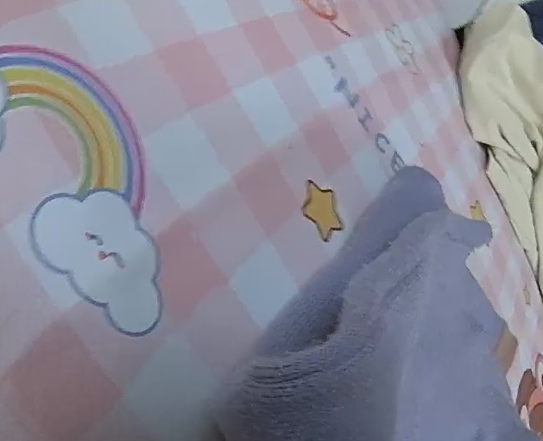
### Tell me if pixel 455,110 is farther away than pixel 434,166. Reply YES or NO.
YES

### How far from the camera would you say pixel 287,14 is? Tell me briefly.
0.242m from the camera.

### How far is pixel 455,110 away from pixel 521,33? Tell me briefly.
Looks like 0.124m.

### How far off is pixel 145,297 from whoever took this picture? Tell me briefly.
Close to 0.140m.

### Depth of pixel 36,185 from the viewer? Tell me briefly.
Looks like 0.125m.

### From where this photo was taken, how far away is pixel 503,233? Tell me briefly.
Roughly 0.411m.

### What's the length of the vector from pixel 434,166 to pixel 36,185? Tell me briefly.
0.259m or so.

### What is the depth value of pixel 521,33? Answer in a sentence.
That's 0.426m.

